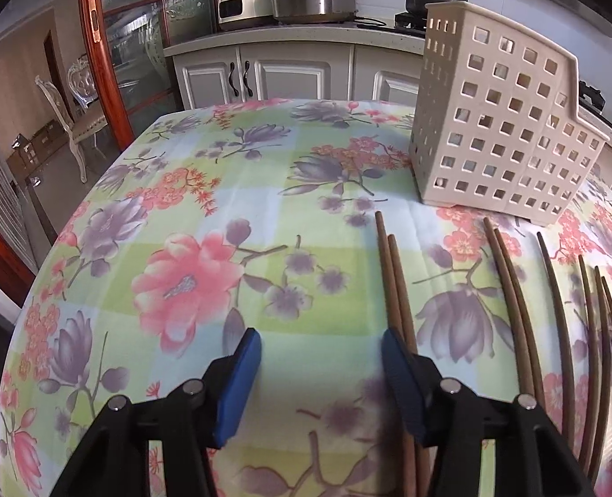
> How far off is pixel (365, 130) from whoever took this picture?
I'd say 27.5 centimetres.
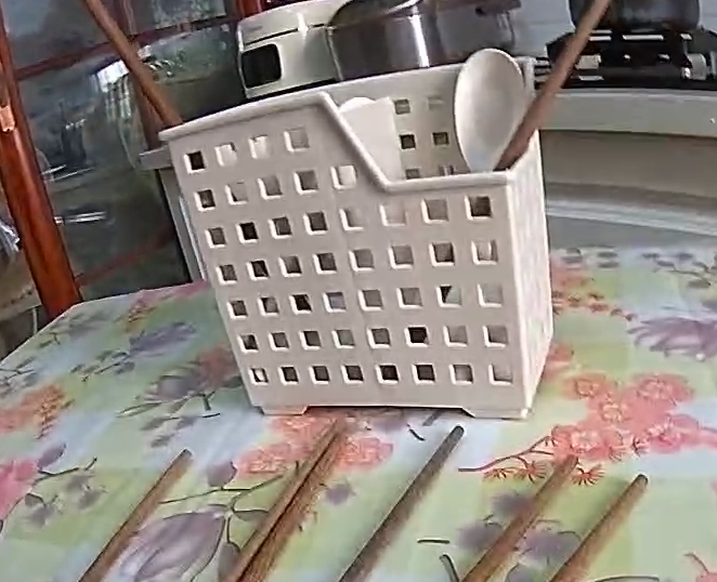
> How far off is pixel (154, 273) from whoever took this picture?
I'd say 161.5 centimetres.
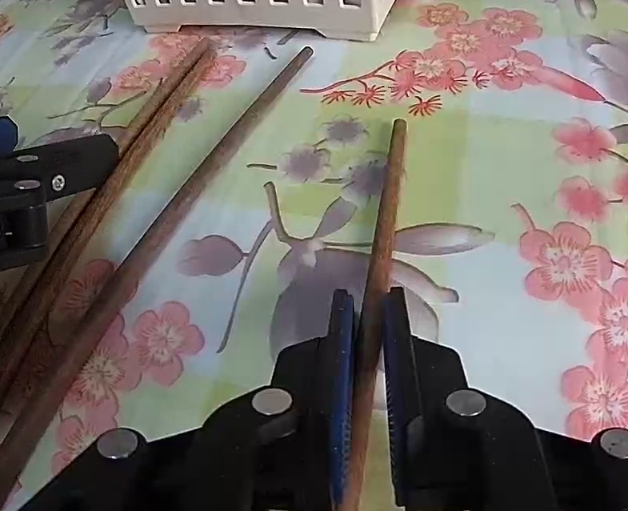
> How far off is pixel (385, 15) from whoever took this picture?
I'd say 20.2 centimetres.
